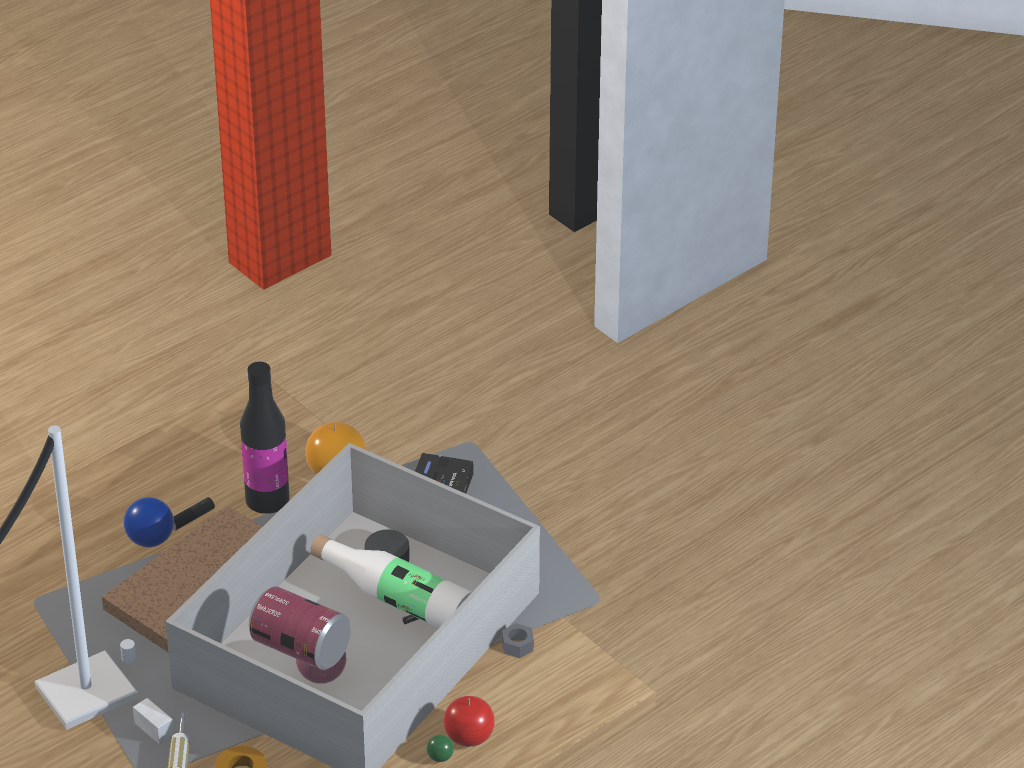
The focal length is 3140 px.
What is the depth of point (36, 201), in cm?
579.0
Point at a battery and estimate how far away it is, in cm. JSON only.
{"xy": [193, 513], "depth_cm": 422.9}
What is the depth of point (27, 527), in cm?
423.0
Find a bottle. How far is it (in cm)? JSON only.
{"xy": [394, 580], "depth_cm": 404.8}
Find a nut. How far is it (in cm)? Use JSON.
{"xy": [517, 634], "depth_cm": 406.3}
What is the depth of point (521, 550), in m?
4.034
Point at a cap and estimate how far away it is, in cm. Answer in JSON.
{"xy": [128, 651], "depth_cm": 402.1}
